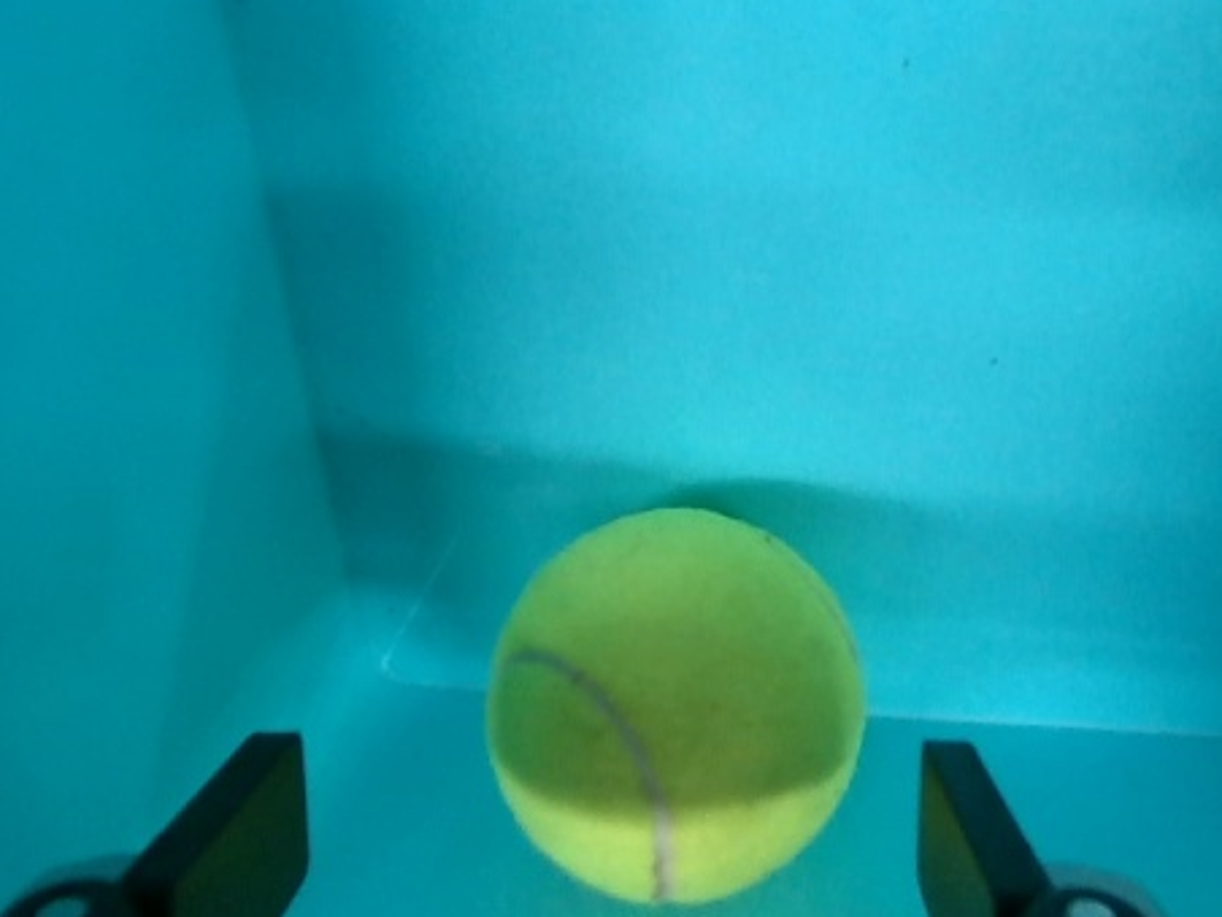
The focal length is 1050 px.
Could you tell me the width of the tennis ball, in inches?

2.5 inches

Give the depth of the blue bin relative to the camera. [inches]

7.2 inches

